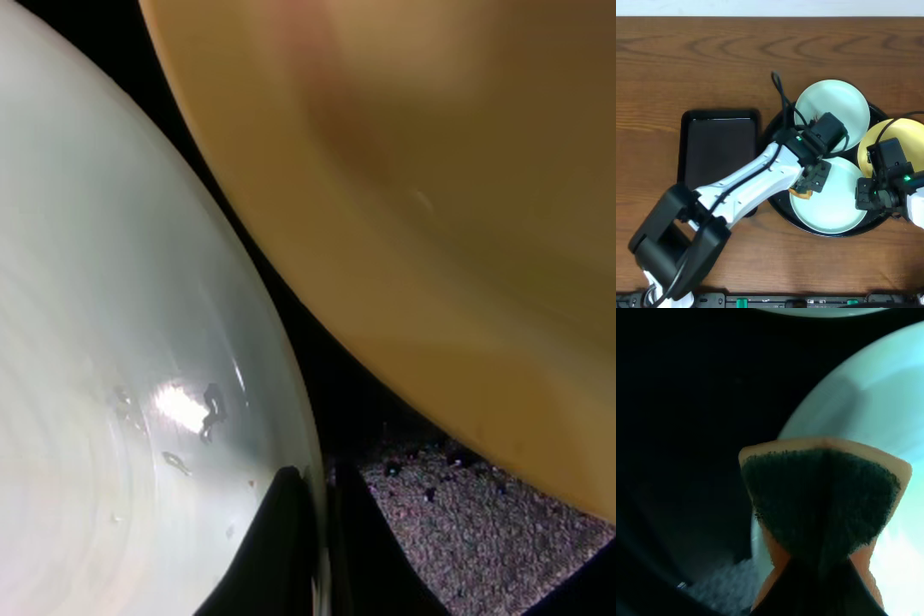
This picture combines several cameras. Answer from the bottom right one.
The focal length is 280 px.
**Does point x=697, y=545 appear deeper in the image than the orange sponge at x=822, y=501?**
Yes.

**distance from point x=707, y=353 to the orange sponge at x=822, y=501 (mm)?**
The distance from point x=707, y=353 to the orange sponge at x=822, y=501 is 84 mm.

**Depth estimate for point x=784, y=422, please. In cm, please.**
The distance between the lens and point x=784, y=422 is 12.6 cm.

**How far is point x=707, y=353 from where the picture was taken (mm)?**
Point x=707, y=353 has a depth from the camera of 122 mm.

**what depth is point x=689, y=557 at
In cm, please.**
Point x=689, y=557 has a depth from the camera of 14.8 cm.

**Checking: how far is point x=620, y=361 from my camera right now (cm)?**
Point x=620, y=361 has a depth from the camera of 12.7 cm.

